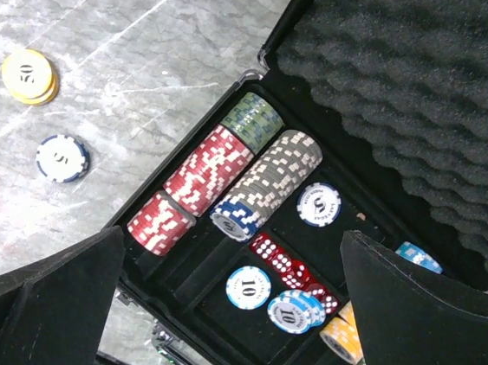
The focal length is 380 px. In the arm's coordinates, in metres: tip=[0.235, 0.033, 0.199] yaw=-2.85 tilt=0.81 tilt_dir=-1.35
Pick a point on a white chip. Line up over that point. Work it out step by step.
White chip: at (247, 284)
Going straight down, the gripper lands at: (226, 200)
Error right in the picture: about 0.019 m
Error up in the picture: about -0.079 m
Picture right, in the arm's axes = (cos(yaw), sin(yaw)) = (cos(-2.85), sin(-2.85)) = (-0.958, -0.287)
Picture up, in the arm's axes = (-sin(yaw), cos(yaw)) = (0.287, -0.958)
Move = error right * picture right + error up * picture up = 0.019 * (-0.958, -0.287) + (-0.079) * (0.287, -0.958) = (-0.041, 0.070) m
Target = tip + move = (0.235, 0.033) + (-0.041, 0.070) = (0.194, 0.103) m
Distance to move = sqrt((-0.041)^2 + 0.070^2) = 0.081 m
Lined up before moving (within 0.02 m)? 0.081 >= 0.02, so no
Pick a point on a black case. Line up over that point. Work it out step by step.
Black case: at (280, 364)
Going straight down, the gripper lands at: (226, 200)
Error right in the picture: about 0.048 m
Error up in the picture: about -0.151 m
Picture right, in the arm's axes = (cos(yaw), sin(yaw)) = (cos(-2.85), sin(-2.85)) = (-0.958, -0.287)
Picture up, in the arm's axes = (-sin(yaw), cos(yaw)) = (0.287, -0.958)
Move = error right * picture right + error up * picture up = 0.048 * (-0.958, -0.287) + (-0.151) * (0.287, -0.958) = (-0.089, 0.131) m
Target = tip + move = (0.235, 0.033) + (-0.089, 0.131) = (0.146, 0.164) m
Distance to move = sqrt((-0.089)^2 + 0.131^2) = 0.158 m
Lined up before moving (within 0.02 m)? 0.158 >= 0.02, so no
